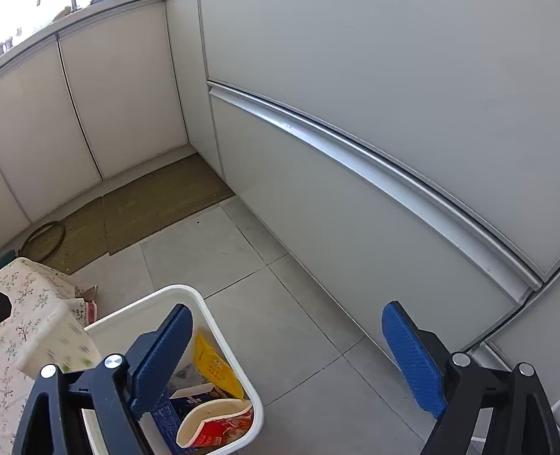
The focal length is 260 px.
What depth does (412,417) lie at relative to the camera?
383mm

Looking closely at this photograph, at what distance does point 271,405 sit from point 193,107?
87.4cm

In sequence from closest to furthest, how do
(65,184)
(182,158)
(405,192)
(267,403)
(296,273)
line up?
(405,192), (267,403), (296,273), (65,184), (182,158)

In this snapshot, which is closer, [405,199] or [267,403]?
[405,199]

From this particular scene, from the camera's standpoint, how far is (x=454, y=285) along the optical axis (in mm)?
229

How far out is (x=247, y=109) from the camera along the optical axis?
0.46 meters

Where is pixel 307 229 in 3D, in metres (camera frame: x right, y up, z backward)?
(0.049, -0.004, -0.476)

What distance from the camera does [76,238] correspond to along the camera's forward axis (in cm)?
78.3

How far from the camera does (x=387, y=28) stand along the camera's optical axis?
0.565ft

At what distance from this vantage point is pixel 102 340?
11.25 inches

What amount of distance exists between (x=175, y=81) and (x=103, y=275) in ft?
2.44

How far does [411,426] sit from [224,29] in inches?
34.92

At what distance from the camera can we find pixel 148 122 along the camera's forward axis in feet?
2.88

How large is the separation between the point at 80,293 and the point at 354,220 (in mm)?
688

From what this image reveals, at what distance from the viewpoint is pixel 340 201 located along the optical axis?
0.35 meters

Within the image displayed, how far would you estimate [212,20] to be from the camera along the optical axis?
0.42m

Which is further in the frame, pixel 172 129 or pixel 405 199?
pixel 172 129

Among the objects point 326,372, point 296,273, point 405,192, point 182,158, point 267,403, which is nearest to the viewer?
point 405,192

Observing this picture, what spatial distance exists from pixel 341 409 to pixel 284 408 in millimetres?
116

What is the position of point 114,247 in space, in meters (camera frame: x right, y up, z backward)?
(-0.553, -0.062, -0.745)

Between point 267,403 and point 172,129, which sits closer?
point 267,403

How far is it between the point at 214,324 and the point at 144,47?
0.95 metres

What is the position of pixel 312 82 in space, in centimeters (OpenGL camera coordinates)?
(4.0, 18.3, -29.1)
